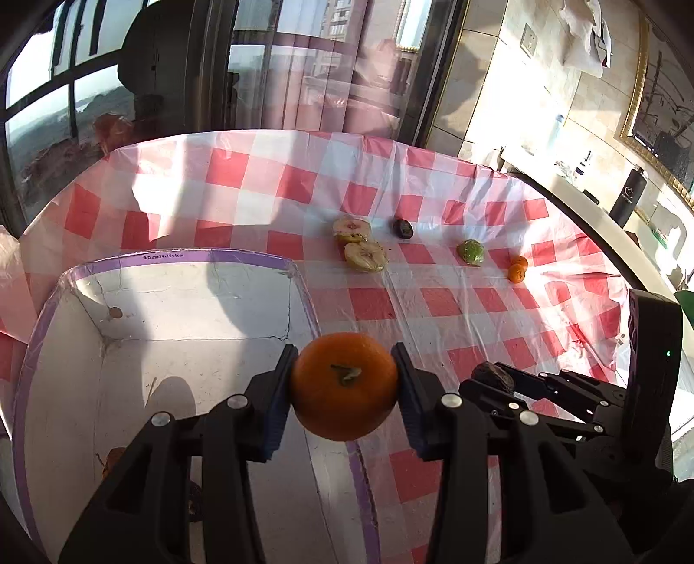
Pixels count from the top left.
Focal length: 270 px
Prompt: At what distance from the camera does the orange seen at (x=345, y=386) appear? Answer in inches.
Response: Depth: 3.4 inches.

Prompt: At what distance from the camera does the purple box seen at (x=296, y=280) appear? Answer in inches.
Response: Depth: 8.1 inches.

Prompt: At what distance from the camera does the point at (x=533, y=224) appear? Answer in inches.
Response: Depth: 18.9 inches.

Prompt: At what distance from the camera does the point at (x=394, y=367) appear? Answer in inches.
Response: Depth: 3.9 inches.

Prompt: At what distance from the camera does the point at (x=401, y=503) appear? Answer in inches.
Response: Depth: 7.4 inches.

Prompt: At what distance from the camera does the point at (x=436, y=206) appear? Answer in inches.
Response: Depth: 19.5 inches.

